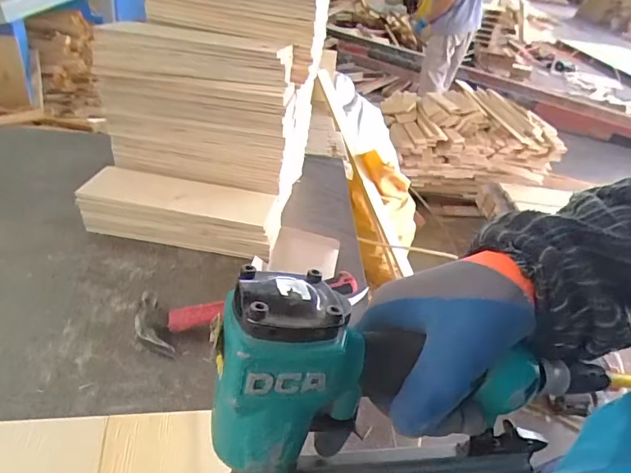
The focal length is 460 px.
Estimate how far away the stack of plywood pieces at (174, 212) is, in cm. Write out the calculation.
Edge pixels: (74, 194), (263, 226)
Actual span ≈ 36.7 cm
Span in the image = sqrt((263 - 74)^2 + (226 - 194)^2) = 192 px
Depth = focal length * actual span / span in the image = 460 * 36.7 / 192 = 87.9 cm
